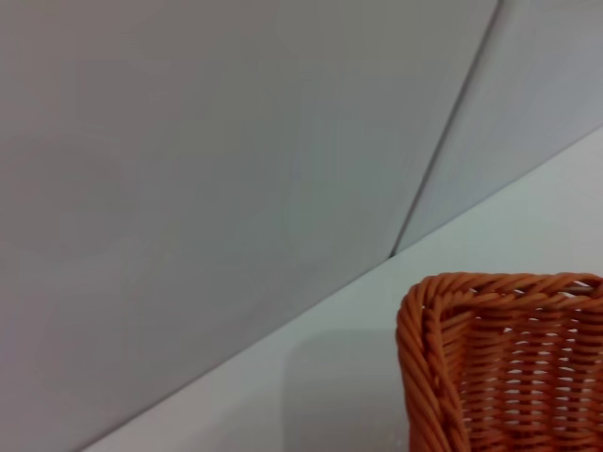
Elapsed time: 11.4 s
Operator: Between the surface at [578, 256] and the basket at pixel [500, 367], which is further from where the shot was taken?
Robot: surface at [578, 256]
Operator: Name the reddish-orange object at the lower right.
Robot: a wicker basket
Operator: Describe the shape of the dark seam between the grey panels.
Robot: a thin, nearly straight line
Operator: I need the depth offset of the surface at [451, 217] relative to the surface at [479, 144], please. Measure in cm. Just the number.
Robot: 5.4
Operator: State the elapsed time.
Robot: 11.4 s
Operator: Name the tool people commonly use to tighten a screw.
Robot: a screwdriver
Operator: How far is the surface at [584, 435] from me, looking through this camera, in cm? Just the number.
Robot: 27.0
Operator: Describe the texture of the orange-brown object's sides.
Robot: woven, like wicker
